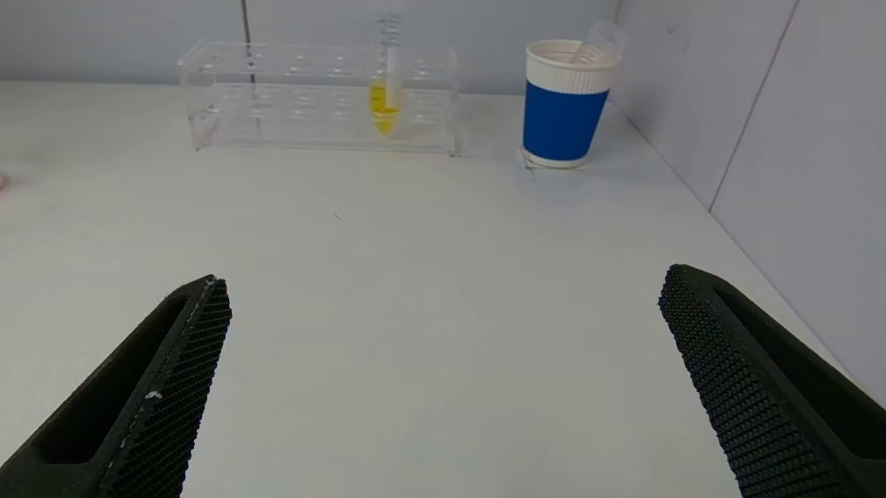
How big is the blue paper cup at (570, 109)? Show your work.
Actual size ≈ 11.1 cm
Edge pixels: (567, 167), (574, 40)
Size in the image = √((574 − 567)² + (167 − 40)²) = 127 px
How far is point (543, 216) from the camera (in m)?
0.440
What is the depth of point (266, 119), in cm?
52.5
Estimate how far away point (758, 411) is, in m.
0.090
